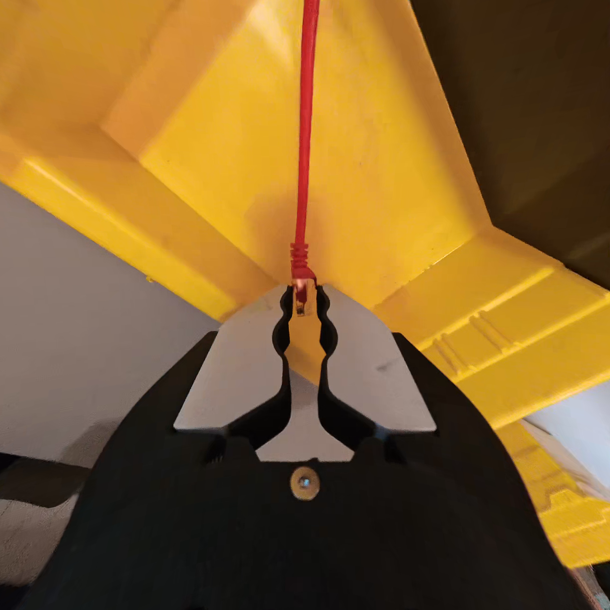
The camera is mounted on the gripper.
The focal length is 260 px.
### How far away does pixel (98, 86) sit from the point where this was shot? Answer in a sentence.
The camera is 97 mm from pixel (98, 86).

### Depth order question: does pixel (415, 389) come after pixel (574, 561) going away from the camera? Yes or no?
No.

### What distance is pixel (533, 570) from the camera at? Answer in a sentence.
It's about 42 mm away.

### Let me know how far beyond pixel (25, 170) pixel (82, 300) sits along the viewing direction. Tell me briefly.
Roughly 85 mm.

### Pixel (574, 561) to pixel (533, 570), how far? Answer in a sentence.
I get 1210 mm.

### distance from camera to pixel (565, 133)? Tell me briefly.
Approximately 85 mm.

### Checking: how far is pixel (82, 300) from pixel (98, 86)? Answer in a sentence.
It comes to 127 mm.

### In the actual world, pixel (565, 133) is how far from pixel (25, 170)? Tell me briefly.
Close to 178 mm.

